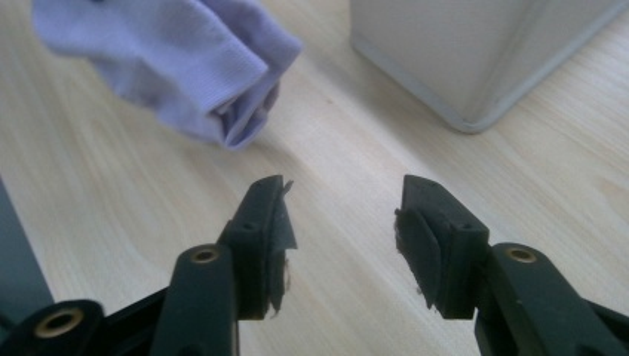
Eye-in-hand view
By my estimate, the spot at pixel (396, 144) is 7 inches from the camera.
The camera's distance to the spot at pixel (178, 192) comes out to 7 inches.
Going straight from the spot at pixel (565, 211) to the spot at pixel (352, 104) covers 5 inches.
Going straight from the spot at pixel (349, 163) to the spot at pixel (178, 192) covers 4 inches.
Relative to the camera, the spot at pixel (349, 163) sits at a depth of 7 inches.
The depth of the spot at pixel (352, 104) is 8 inches.
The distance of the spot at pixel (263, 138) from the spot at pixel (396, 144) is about 3 inches.
